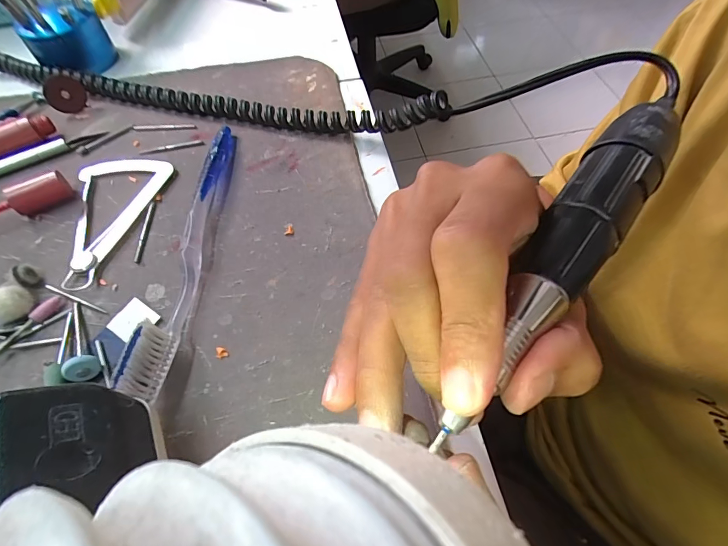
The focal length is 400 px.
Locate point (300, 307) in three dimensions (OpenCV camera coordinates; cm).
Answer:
(-3.3, 1.8, 20.4)

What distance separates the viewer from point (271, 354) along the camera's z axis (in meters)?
0.191

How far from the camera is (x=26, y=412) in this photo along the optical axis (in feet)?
0.382

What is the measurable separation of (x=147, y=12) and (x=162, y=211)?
0.318 metres

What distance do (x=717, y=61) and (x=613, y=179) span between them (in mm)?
142

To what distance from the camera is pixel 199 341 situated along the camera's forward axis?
19.5cm

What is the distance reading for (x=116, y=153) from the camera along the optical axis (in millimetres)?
271

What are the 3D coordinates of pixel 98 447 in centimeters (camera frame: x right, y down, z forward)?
(-8.0, 5.3, 12.1)

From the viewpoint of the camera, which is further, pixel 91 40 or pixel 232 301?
pixel 91 40

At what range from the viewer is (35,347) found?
19.5 cm

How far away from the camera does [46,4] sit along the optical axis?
0.323 m

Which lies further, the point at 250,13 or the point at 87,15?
the point at 250,13

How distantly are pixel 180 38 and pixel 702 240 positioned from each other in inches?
21.03

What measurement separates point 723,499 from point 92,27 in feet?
1.810

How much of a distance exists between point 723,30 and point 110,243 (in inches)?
13.69

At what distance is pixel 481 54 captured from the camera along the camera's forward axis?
244.8cm

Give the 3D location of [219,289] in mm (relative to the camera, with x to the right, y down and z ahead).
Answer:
(-76, 9, 211)

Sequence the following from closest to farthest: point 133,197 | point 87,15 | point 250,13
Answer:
point 133,197 → point 87,15 → point 250,13

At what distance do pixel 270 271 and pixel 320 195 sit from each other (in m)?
0.061

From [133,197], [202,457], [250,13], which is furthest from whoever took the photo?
[250,13]

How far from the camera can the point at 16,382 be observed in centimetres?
18.7

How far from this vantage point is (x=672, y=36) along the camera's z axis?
9.54 inches

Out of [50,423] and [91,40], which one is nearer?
[50,423]
